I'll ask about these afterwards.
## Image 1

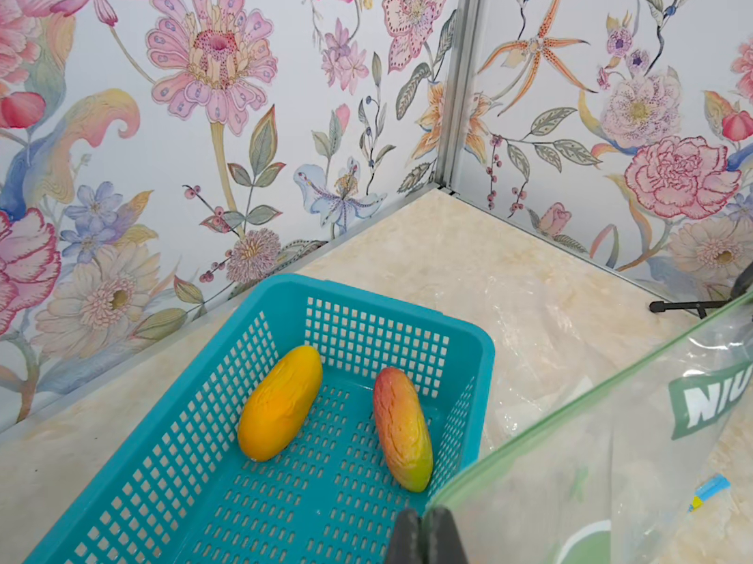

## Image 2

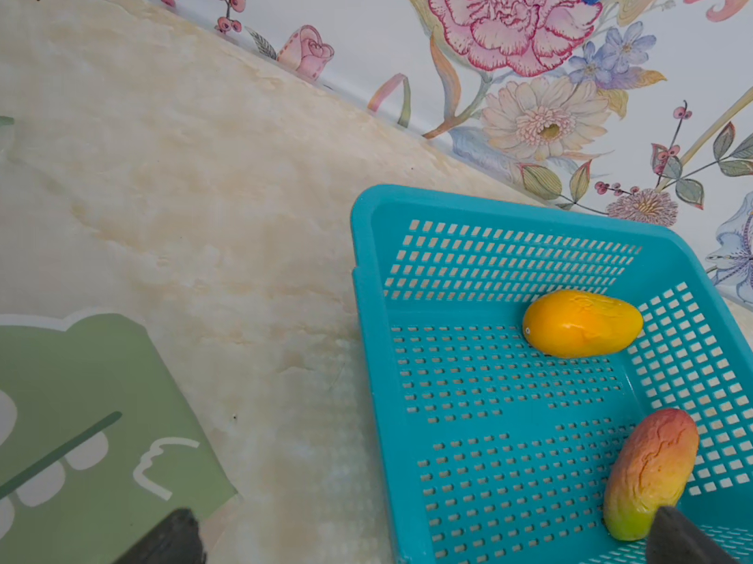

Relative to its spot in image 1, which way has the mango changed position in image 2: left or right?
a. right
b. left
a
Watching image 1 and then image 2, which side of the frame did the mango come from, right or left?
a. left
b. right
a
